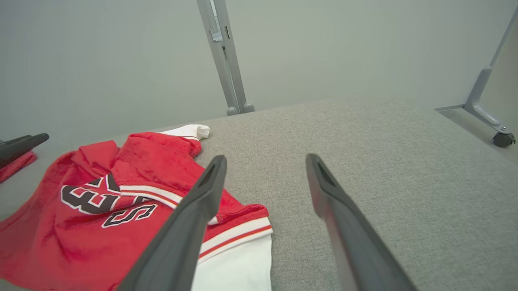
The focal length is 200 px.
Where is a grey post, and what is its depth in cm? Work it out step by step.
Position in the image: (226, 60)
Edges: (213, 59), (236, 53)
Span in pixels = √((236 − 213)² + (59 − 53)²) = 24 px
Real span ≈ 7.8 cm
Distance from the camera = focal length × real span / span in pixels = 200 × 7.8 / 24 = 65.0 cm
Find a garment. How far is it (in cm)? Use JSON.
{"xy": [81, 234], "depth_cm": 23.7}
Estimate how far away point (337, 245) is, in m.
0.07
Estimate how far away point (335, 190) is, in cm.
8.2
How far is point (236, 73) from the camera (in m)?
0.70
